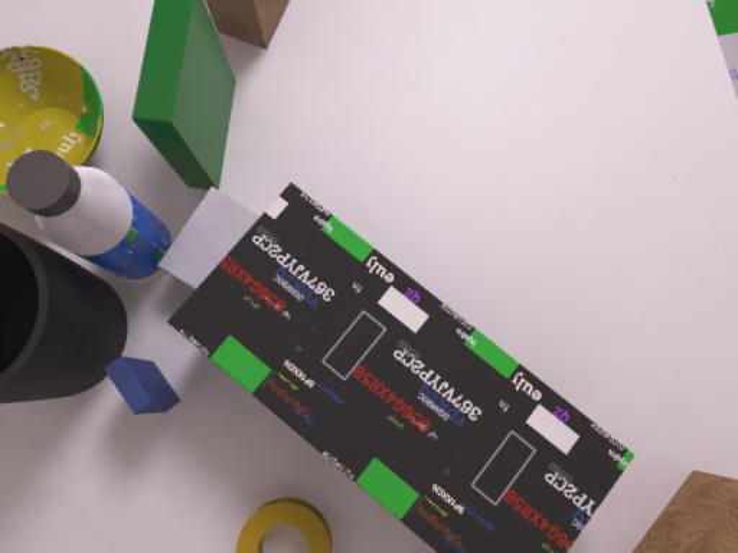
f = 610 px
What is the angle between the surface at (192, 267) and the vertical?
90°
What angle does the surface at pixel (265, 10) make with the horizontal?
90°
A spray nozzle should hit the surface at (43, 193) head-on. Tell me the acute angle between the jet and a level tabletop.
90°
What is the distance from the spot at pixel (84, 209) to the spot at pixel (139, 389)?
11.1 cm
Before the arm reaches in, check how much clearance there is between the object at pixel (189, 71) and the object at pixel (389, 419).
6.4 cm
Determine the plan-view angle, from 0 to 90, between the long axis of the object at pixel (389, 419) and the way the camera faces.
54°
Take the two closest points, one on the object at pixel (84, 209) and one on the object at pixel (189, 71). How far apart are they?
3.1 cm
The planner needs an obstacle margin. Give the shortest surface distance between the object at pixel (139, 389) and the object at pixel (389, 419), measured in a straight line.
3.8 cm
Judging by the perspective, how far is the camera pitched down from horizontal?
79°
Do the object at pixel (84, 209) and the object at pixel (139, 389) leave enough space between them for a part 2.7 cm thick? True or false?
True
